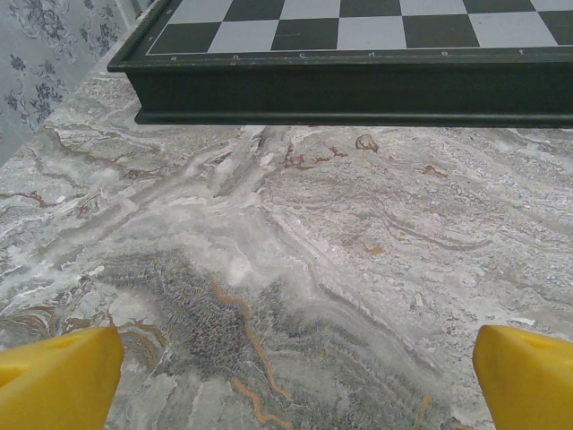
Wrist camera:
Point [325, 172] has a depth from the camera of 8.0 in.
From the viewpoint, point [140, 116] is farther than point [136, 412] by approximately 4.3 in.
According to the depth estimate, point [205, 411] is 5.3 in from the camera.
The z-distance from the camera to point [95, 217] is 7.8 in.
